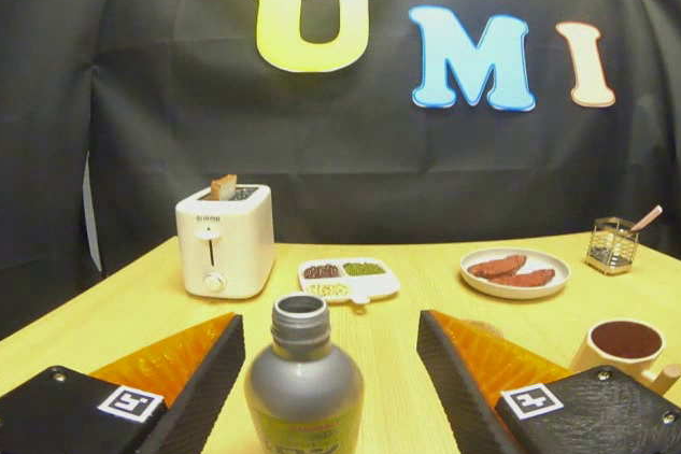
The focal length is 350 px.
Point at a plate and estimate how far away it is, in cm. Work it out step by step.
Position in the image: (344, 287)
Opposite edges: (299, 280), (397, 280)
Span in pixels = 397 - 299 = 98 px
True span: about 14.7 cm
Distance = focal length * true span / span in pixels = 350 * 14.7 / 98 = 52.5 cm
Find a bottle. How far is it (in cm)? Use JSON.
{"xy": [306, 387], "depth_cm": 12.2}
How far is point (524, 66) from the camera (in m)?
0.762
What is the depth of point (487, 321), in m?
0.381
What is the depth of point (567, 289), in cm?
43.5
